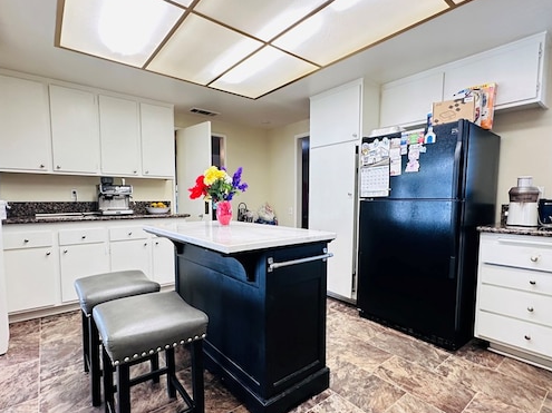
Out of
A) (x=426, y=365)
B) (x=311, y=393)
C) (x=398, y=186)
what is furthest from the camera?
(x=398, y=186)

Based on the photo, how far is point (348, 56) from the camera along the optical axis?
2615 millimetres

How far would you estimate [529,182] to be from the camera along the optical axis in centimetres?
231

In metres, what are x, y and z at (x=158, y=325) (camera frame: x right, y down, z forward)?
(-0.48, 0.49, 1.19)

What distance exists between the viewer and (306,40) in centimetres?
240

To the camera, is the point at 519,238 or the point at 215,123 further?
the point at 215,123

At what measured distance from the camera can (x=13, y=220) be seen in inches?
103

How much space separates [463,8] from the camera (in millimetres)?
2001

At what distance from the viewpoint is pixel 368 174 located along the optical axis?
276 cm

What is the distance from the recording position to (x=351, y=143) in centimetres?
316

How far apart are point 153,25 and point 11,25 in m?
0.96

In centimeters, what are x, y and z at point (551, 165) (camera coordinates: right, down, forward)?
(217, -32, 244)

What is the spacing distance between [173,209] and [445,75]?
11.4ft

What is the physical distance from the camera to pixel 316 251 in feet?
5.49

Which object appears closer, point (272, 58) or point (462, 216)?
point (462, 216)

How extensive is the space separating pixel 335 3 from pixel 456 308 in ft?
7.48

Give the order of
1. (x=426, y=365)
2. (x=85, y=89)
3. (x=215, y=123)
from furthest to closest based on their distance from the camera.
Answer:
(x=215, y=123) → (x=85, y=89) → (x=426, y=365)

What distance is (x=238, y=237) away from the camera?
4.85 feet

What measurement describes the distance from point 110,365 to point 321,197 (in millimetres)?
2607

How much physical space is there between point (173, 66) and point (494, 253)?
10.1 feet

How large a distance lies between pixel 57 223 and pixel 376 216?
3006mm

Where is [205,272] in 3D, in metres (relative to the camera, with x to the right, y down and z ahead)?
(-0.46, 0.44, 1.93)

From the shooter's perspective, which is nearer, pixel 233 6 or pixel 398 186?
pixel 233 6
